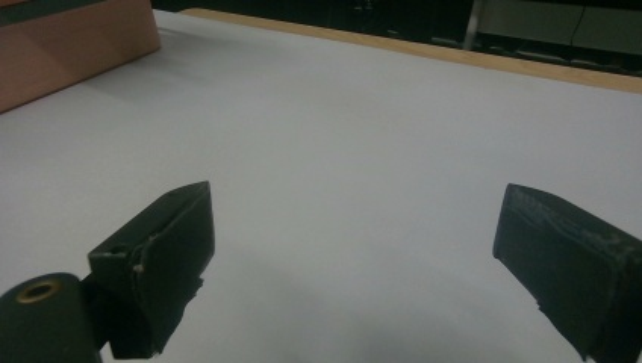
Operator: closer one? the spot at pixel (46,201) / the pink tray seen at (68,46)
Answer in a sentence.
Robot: In the comparison between the spot at pixel (46,201) and the pink tray seen at (68,46), the closer to the camera is the spot at pixel (46,201).
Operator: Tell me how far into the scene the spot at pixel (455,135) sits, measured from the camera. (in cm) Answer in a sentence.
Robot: In camera coordinates, the spot at pixel (455,135) has a depth of 27.7 centimeters.
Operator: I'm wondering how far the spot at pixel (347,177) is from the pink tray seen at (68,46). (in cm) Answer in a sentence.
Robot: The actual distance between the pink tray seen at (68,46) and the spot at pixel (347,177) is close to 34.8 centimeters.
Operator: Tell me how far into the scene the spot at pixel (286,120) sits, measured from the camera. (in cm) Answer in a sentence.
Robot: The spot at pixel (286,120) has a depth from the camera of 30.5 centimeters.
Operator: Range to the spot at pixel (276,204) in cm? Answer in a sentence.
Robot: Measured from the camera, the spot at pixel (276,204) is 22.6 centimeters away.
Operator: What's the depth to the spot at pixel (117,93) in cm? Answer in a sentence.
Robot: The distance between the lens and the spot at pixel (117,93) is 36.1 centimeters.
